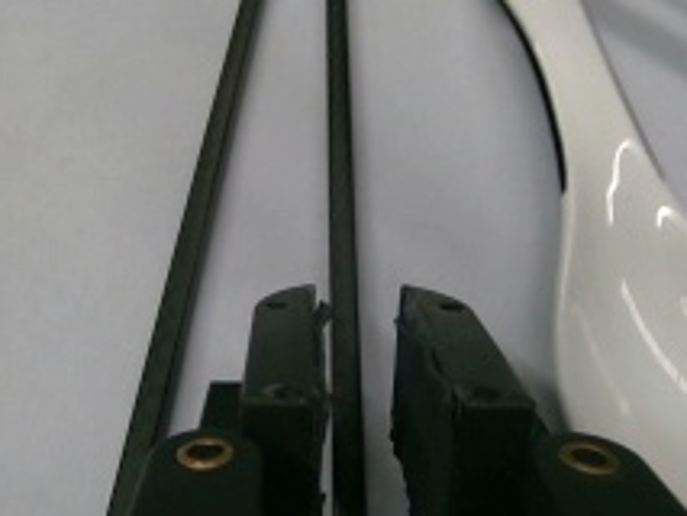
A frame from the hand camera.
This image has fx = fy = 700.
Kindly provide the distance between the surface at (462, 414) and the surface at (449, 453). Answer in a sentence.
The Euclidean distance from the surface at (462, 414) to the surface at (449, 453) measures 0.2 in.
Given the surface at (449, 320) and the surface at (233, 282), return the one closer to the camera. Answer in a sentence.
Of the surface at (449, 320) and the surface at (233, 282), the shallower in depth is the surface at (449, 320).
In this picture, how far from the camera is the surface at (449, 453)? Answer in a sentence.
The surface at (449, 453) has a depth from the camera of 2.7 in.
